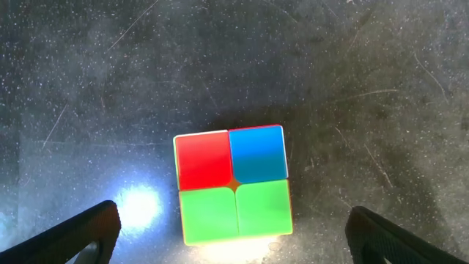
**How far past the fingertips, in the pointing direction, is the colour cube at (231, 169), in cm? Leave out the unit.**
1.5

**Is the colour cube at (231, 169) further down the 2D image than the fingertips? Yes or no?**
No

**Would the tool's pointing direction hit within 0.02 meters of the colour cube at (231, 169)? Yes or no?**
Yes

